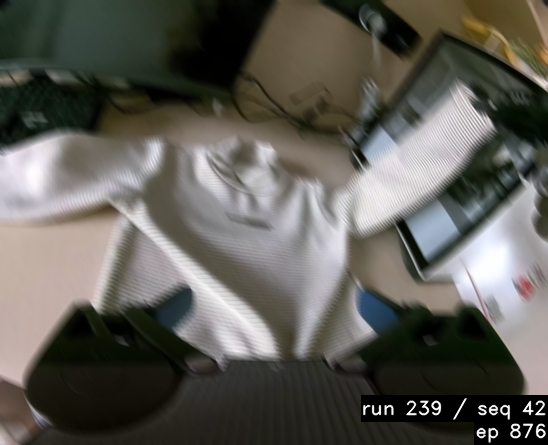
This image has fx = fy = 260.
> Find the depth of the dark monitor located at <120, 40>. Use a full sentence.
From the viewpoint of this photo, the dark monitor located at <120, 40> is 8.4 inches away.
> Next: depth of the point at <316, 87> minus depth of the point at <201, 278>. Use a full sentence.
In this image, the point at <316, 87> is behind the point at <201, 278> by roughly 10.8 inches.
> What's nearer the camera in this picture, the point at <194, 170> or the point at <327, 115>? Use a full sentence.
Looking at the point at <194, 170> and the point at <327, 115>, what sits nearer the lens is the point at <194, 170>.
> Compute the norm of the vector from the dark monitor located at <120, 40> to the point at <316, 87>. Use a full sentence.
Measured in 3D, the distance from the dark monitor located at <120, 40> to the point at <316, 87> is 16.0 inches.
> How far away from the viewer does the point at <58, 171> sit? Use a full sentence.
The distance from the camera to the point at <58, 171> is 7.9 inches.
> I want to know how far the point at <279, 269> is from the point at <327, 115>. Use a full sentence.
A string stretched from the point at <279, 269> to the point at <327, 115> would measure 16.9 inches.
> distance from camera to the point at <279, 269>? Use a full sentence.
The point at <279, 269> appears at a camera distance of 11.0 inches.
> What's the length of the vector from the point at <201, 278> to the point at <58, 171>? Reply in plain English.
Straight-line distance, the point at <201, 278> to the point at <58, 171>: 7.9 inches.
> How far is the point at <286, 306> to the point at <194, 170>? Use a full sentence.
The 3D distance between the point at <286, 306> and the point at <194, 170> comes to 8.1 inches.
